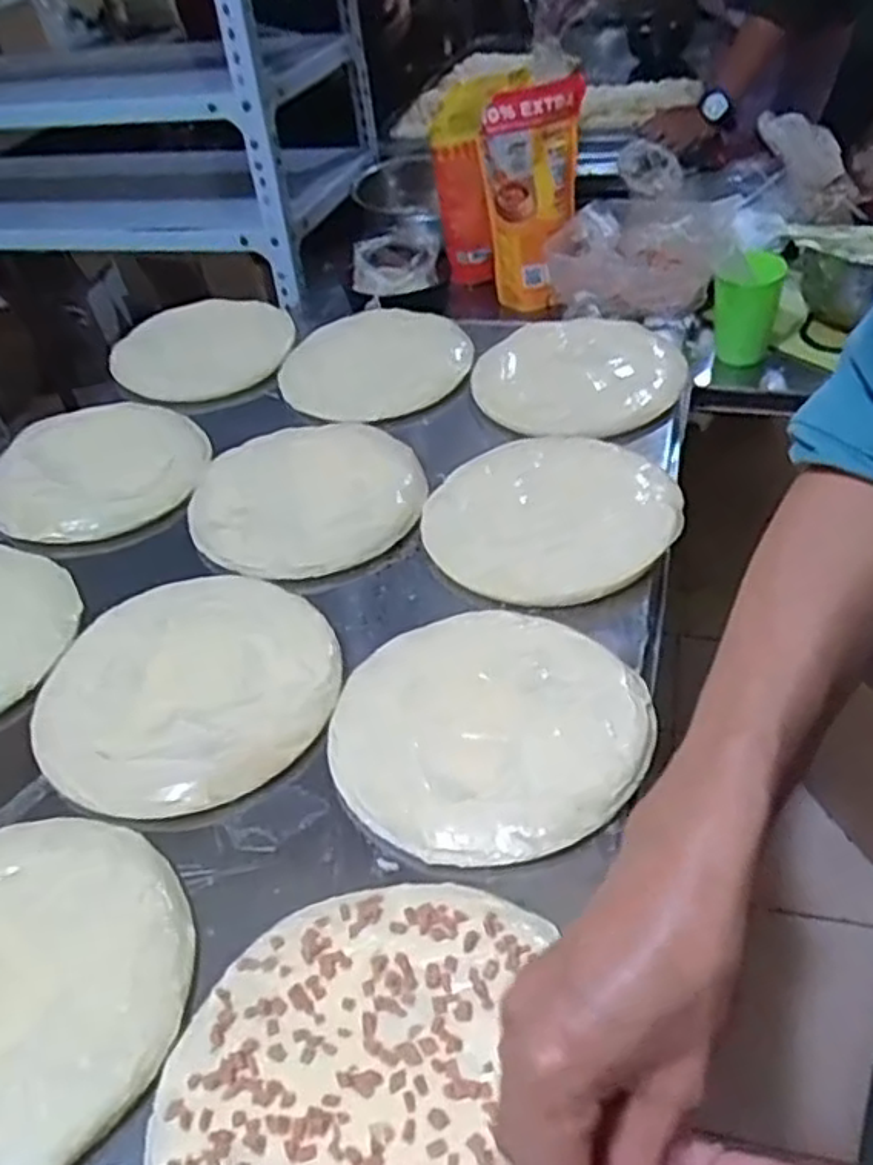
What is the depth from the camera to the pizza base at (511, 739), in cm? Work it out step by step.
Edges: (326, 739), (655, 739)
Real span parallel to the image plane ≈ 20.9 cm
Span in the image = 655 − 326 = 329 px
Focal length ≈ 860 px
Distance from the camera = focal length × real span ÷ span in the image = 860 × 20.9 ÷ 329 = 54.6 cm
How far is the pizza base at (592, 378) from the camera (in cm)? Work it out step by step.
Edges: (471, 374), (687, 381)
Real span parallel to the image plane ≈ 21.1 cm
Span in the image = √((687 − 471)² + (381 − 374)²) = 216 px
Distance from the camera = focal length × real span ÷ span in the image = 860 × 21.1 ÷ 216 = 84.0 cm
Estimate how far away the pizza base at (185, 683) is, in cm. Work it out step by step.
Edges: (36, 699), (338, 697)
Real span parallel to the image plane ≈ 20.9 cm
Span in the image = √((338 − 36)² + (699 − 697)²) = 302 px
Distance from the camera = focal length × real span ÷ span in the image = 860 × 20.9 ÷ 302 = 59.5 cm
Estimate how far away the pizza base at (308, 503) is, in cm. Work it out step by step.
Edges: (187, 521), (428, 484)
Real span parallel to the image plane ≈ 21.4 cm
Span in the image = √((428 − 187)² + (521 − 484)²) = 244 px
Distance from the camera = focal length × real span ÷ span in the image = 860 × 21.4 ÷ 244 = 75.4 cm
